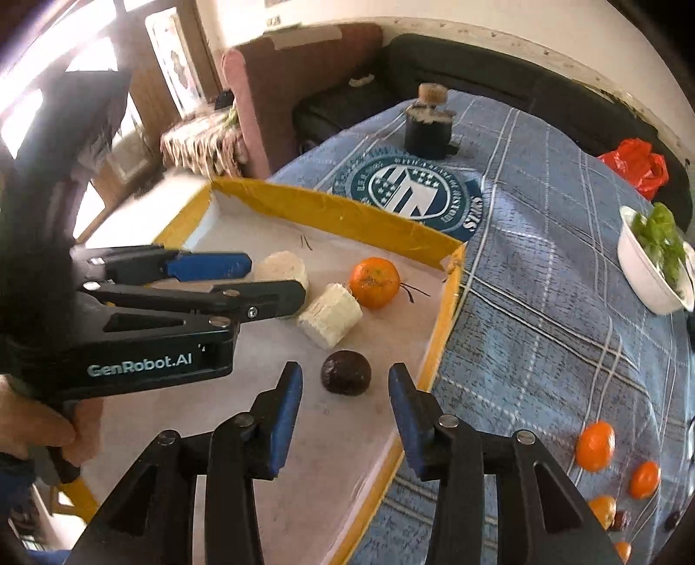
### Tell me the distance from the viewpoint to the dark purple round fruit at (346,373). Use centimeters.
14.5 cm.

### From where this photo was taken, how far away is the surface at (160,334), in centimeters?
6.3 cm.

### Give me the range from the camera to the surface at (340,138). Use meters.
0.306 m.

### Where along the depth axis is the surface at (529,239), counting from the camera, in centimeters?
19.4 cm.

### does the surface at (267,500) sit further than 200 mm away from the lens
Nope.

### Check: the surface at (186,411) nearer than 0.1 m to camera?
Nope.

